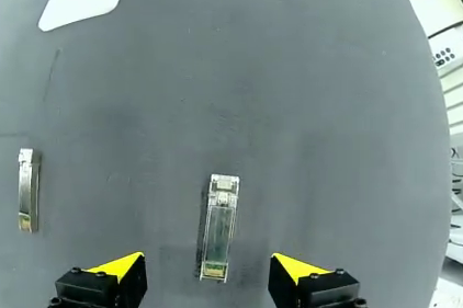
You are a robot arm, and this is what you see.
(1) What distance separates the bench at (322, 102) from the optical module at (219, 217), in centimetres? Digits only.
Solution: 9.2
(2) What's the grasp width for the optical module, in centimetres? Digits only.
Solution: 1.6
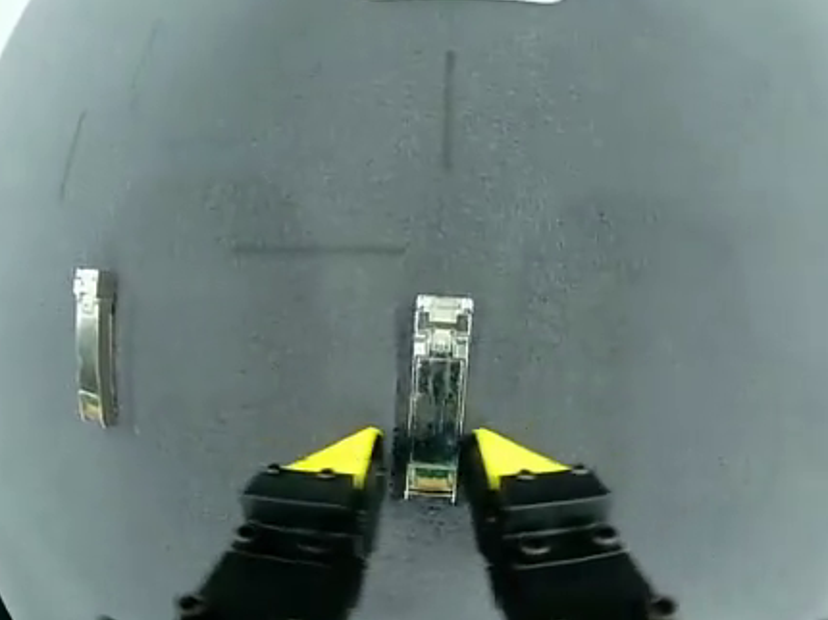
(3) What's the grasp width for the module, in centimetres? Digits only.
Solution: 1.6
